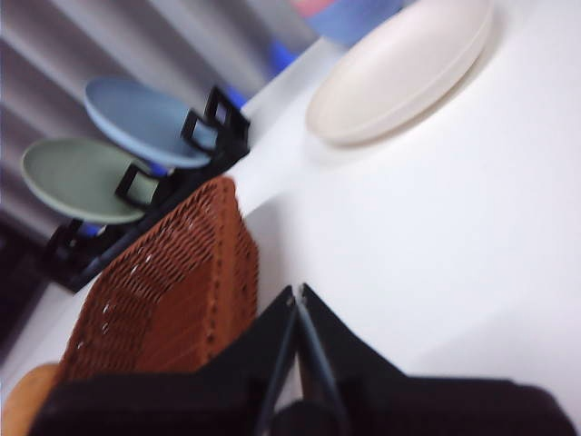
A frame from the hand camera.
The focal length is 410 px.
**whats the distance to the basket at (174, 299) from the gripper fingers
[cm]**
32.3 centimetres

